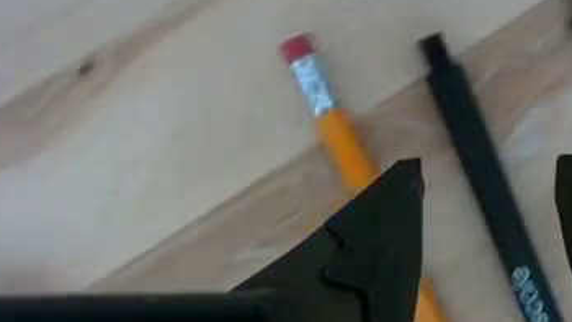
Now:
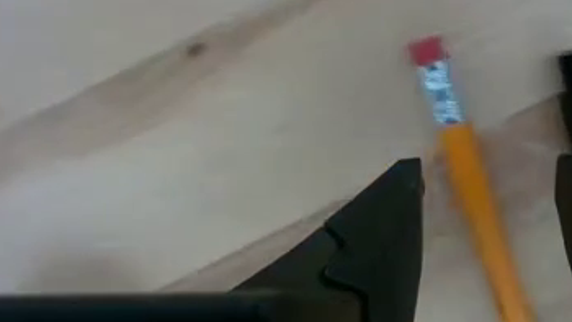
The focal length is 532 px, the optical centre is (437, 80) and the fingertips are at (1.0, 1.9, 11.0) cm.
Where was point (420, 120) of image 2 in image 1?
[300, 112]
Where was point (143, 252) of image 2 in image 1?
[62, 257]
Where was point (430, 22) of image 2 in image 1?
[300, 21]
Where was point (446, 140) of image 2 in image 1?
[323, 127]
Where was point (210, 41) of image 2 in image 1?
[98, 60]
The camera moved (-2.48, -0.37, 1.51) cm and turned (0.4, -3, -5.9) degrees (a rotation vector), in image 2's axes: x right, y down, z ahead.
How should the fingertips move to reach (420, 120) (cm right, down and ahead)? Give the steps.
Match in image 1: (300, 112)
Lens distortion: small
Without the rotation = (300, 112) rotated by (-0.4, 3, 5.9) degrees = (327, 103)
Disparity in x = 327 - 420 = -93 px
Pixels from centre = 327 - 437 = -110 px
Depth = (focal length * move right - pixels from centre * move ahead) / disparity = (532 * (-2.48) - (-110) * 1.51) / (-93) = (-1319.36 - (-166.1)) / (-93) = -1153.26 / (-93) = 12.4 cm
Right of the camera = (x - centre x) * depth / focal length = (420 - 437) * 12.4 / 532 = -0.4 cm
Down from the camera = (y - centre y) * depth / focal length = (120 - 80) * 12.4 / 532 = 0.9 cm
From the fingertips = (right, down, depth) - fingertips = (-0.4, 0.9, 12.4) - (1.0, 1.9, 11.0) = (-1.4, -1.0, 1.4) cm
Between the fingers? no
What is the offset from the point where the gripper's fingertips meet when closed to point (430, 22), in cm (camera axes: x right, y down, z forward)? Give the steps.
Match in image 1: (300, 21)
Lens distortion: small
Without the rotation = (300, 21) rotated by (-0.4, 3, 5.9) degrees = (336, 13)
Disparity in x = 336 - 430 = -94 px
Pixels from centre = 336 - 437 = -101 px
Depth = (focal length * move right - pixels from centre * move ahead) / disparity = (532 * (-2.48) - (-101) * 1.51) / (-94) = (-1319.36 - (-152.51)) / (-94) = -1166.85 / (-94) = 12.4 cm
Right of the camera = (x - centre x) * depth / focal length = (430 - 437) * 12.4 / 532 = -0.2 cm
Down from the camera = (y - centre y) * depth / focal length = (22 - 80) * 12.4 / 532 = -1.4 cm
From the fingertips = (right, down, depth) - fingertips = (-0.2, -1.4, 12.4) - (1.0, 1.9, 11.0) = (-1.2, -3.3, 1.4) cm
Between the fingers? no
